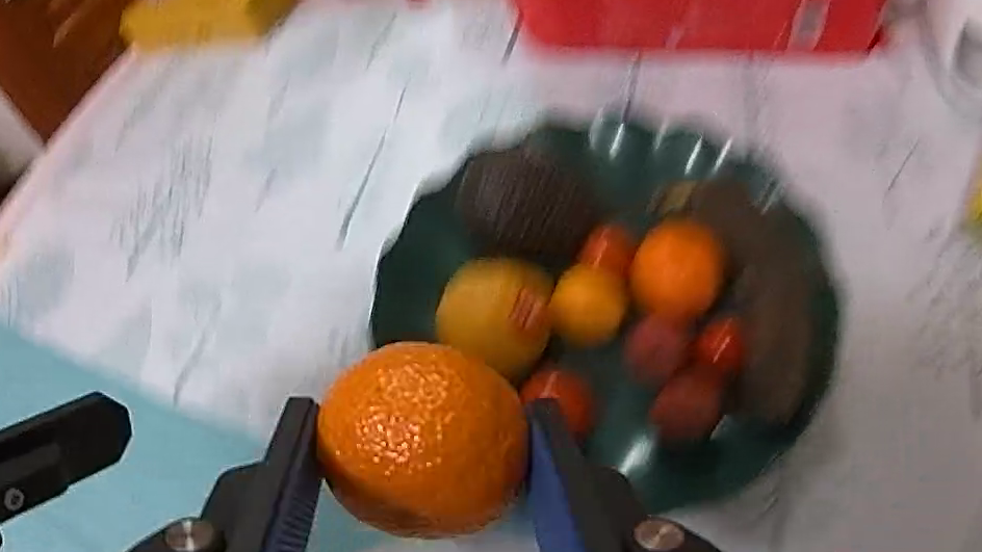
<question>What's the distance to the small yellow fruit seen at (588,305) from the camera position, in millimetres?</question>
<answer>288 mm</answer>
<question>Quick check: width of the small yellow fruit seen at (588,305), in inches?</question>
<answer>1.4 in</answer>
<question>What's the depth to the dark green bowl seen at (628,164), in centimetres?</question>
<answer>35.7 cm</answer>
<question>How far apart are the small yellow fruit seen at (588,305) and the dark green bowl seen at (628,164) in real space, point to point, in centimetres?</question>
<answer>11.1 cm</answer>
